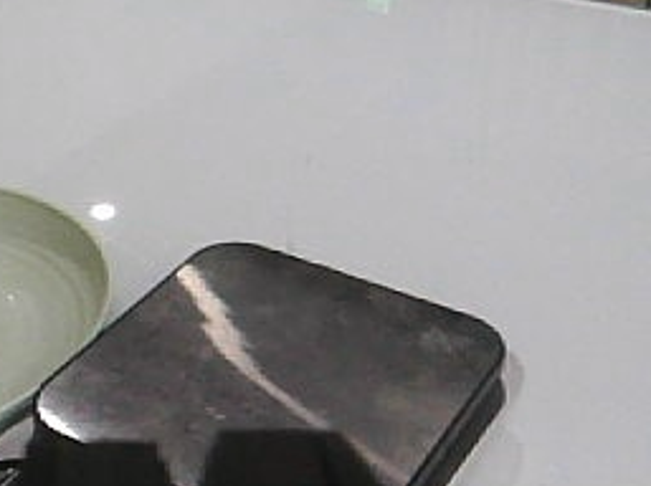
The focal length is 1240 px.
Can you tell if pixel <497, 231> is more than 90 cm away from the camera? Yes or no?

No.

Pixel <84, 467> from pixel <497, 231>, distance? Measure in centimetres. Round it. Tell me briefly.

Straight line: 53 cm.

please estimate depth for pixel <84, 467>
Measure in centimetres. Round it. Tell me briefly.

11 cm.

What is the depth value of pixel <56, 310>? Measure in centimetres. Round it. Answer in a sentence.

It's roughly 54 cm from the lens.

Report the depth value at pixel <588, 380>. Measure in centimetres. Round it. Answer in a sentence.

That's 53 cm.

